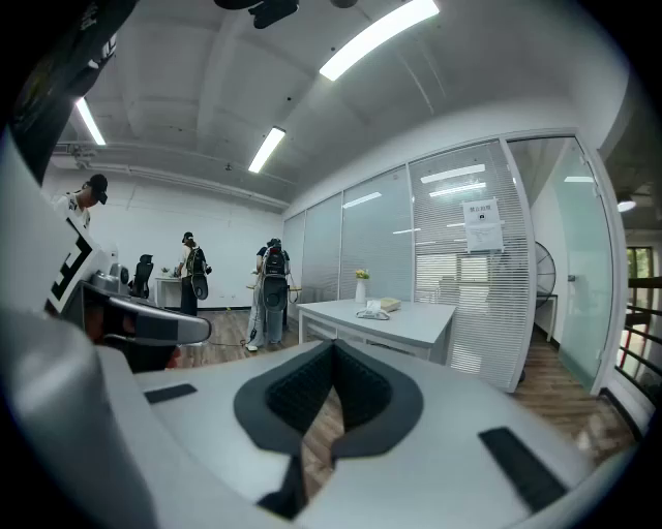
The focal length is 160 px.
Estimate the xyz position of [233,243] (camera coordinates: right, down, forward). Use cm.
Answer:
(-247.9, -53.4, 344.8)

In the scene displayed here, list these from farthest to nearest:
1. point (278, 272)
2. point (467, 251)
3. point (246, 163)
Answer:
1. point (246, 163)
2. point (278, 272)
3. point (467, 251)

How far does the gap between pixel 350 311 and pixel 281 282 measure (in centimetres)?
109.4

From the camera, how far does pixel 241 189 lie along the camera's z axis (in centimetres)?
312.7

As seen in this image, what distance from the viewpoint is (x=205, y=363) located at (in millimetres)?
1232

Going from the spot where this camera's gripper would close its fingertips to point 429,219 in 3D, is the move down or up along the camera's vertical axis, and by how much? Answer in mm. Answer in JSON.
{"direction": "up", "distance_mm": 528}

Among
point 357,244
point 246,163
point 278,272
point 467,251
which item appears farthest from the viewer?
point 246,163

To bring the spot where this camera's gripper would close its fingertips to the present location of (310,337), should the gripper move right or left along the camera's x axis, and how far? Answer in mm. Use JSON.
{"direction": "left", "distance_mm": 425}

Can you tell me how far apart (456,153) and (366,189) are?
1.255 m

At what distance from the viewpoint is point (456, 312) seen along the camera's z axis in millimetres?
1193

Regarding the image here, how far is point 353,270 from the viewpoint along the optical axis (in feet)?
7.166

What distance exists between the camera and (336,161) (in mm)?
2717

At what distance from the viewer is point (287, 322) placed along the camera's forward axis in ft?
9.772

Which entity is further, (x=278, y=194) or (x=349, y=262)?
(x=278, y=194)

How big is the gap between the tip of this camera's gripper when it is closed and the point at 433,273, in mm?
1629

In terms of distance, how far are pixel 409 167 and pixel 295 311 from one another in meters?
3.251

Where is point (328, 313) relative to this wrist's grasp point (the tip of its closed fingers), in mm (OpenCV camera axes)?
(-29, 268, 895)

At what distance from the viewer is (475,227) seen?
3.680 ft

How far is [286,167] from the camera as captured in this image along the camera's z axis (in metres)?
3.621

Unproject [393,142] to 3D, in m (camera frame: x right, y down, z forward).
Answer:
(0.851, -1.757, 1.811)

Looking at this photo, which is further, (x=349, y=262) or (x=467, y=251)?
(x=349, y=262)

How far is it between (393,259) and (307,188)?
2721 millimetres

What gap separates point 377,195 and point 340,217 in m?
0.706

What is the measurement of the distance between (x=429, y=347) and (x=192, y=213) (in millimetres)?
4679

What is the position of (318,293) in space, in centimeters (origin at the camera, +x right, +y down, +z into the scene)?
(-28.0, 51.7, 273.9)

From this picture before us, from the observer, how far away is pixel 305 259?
3.120 m

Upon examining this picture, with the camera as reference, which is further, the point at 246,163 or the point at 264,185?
the point at 264,185
